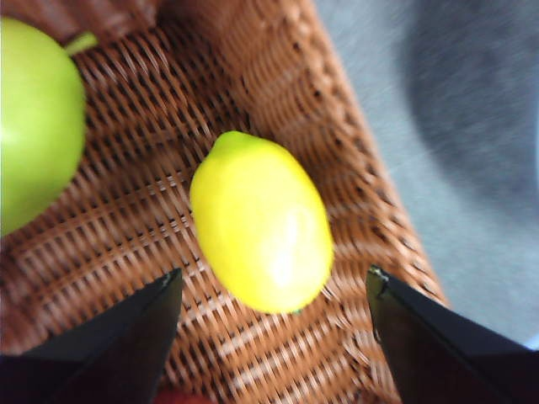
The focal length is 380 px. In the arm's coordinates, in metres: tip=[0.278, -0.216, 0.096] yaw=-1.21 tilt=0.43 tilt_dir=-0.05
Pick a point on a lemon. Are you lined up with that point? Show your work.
Lemon: pixel (262, 223)
Going straight down, the gripper lands at: (268, 273)
Offset right in the image ≈ -0.002 m
Offset up in the image ≈ 0.019 m
Image right, in the arm's axes = (cos(yaw), sin(yaw)) = (cos(-1.21), sin(-1.21)) = (0.353, -0.936)
Image up, in the arm's axes = (-sin(yaw), cos(yaw)) = (0.936, 0.353)
Move = offset right × image right + offset up × image up = -0.002 × (0.353, -0.936) + 0.019 × (0.936, 0.353) = (0.017, 0.009) m
New position = tip + move = (0.278, -0.216) + (0.017, 0.009) = (0.295, -0.207) m
Length of the move = √(0.017² + 0.009²) = 0.019 m
Lined up (within 0.02 m)? 0.019 < 0.02, so yes
